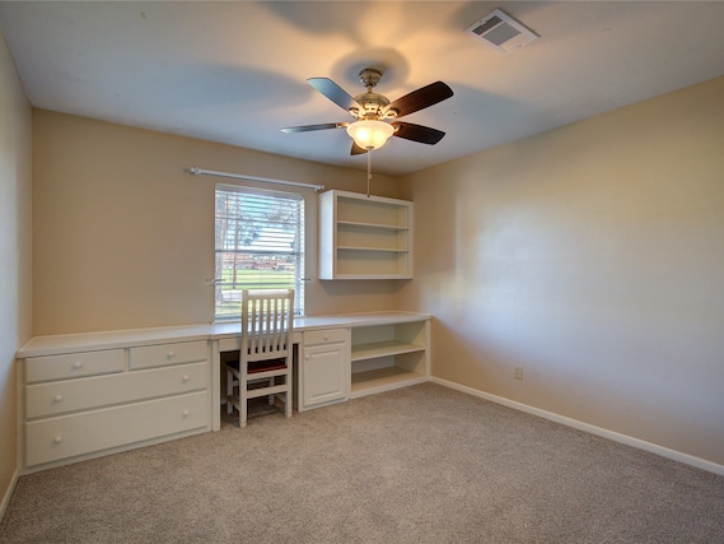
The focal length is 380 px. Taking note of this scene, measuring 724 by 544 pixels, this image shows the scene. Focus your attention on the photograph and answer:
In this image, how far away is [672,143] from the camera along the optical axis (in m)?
2.58

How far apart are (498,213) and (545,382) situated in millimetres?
1577

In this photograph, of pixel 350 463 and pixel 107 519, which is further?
pixel 350 463

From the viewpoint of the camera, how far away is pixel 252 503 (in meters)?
2.06

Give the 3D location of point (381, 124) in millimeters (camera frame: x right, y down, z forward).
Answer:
(111, -865, 2247)

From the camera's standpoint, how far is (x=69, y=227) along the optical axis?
2.91 meters

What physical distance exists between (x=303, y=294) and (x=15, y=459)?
2482mm

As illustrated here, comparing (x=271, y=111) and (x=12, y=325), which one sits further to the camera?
(x=271, y=111)

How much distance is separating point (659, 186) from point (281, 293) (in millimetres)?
2854

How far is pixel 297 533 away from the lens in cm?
183

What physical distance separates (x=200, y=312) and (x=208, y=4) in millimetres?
2481

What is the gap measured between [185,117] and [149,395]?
2.09 meters

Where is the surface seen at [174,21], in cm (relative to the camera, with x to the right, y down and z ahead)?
(-90, -120, 183)

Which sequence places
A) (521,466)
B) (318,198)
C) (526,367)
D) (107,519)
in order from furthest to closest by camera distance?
(318,198) → (526,367) → (521,466) → (107,519)

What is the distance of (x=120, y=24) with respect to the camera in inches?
73.5

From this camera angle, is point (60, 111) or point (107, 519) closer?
point (107, 519)

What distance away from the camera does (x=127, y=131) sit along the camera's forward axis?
3.14m

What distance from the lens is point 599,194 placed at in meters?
2.94

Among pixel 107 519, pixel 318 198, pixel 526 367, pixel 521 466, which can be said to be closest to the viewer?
pixel 107 519

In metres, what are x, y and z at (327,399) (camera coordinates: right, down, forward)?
(-0.32, 1.18, 3.55)

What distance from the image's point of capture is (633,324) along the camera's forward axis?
2.76 m

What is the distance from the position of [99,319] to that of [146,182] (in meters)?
1.17

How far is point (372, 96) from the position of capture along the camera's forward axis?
90.3 inches
